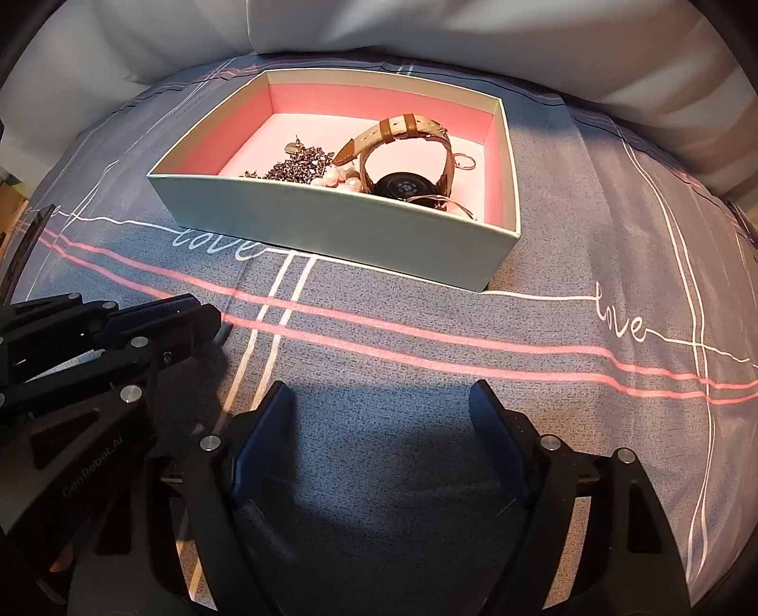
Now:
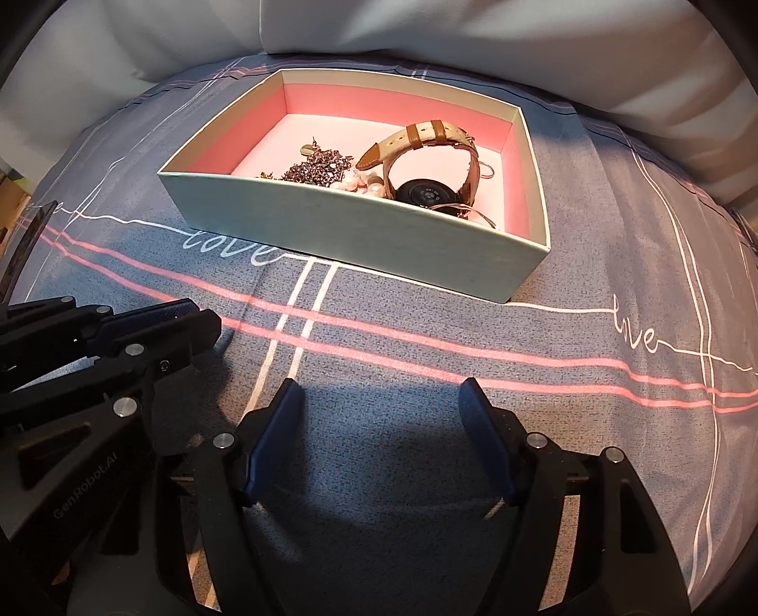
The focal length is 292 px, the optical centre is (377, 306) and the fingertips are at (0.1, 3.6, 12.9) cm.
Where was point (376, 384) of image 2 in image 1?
[350, 370]
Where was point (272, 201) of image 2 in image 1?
[254, 198]
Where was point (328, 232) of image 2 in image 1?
[307, 226]
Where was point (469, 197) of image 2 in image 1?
[446, 188]
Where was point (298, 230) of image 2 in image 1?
[278, 225]
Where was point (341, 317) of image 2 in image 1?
[318, 307]
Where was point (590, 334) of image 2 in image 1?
[570, 322]
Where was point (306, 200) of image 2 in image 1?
[285, 196]
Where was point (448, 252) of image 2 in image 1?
[418, 242]
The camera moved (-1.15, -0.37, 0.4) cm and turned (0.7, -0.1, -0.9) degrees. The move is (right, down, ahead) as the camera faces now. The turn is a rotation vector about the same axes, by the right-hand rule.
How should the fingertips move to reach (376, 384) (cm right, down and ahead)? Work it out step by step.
Same point in image 1: (350, 370)
Lens distortion: small
Corrected for the turn = (350, 370) rotated by (-0.7, 0.1, 0.9) degrees = (349, 373)
Shift in x = 349 − 376 = -27 px
Pixels from centre = 349 − 377 = -28 px
Depth = (focal length × move right − pixels from centre × move ahead) / shift = (292 × (-1.15) − (-28) × 0.4) / (-27) = (-335.8 − (-11.2)) / (-27) = -324.6 / (-27) = 12.0 cm
Right of the camera = (x − centre x) × depth / focal length = (376 − 377) × 12.0 / 292 = 0.0 cm
Down from the camera = (y − centre y) × depth / focal length = (384 − 306) × 12.0 / 292 = 3.2 cm
From the fingertips = (right, down, depth) − fingertips = (0.0, 3.2, 12.0) − (0.1, 3.6, 12.9) = (-0.1, -0.4, -0.9) cm
Between the fingers? yes
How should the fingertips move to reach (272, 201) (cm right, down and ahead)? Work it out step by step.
Same point in image 1: (254, 198)
Lens distortion: too large to triangulate
Depth by eye ≈ 12.0 cm
Right of the camera ≈ -4.7 cm
Down from the camera ≈ -4.8 cm
From the fingertips = (right, down, depth) − fingertips = (-4.7, -4.8, 12.0) − (0.1, 3.6, 12.9) = (-4.8, -8.4, -0.9) cm
Between the fingers? no
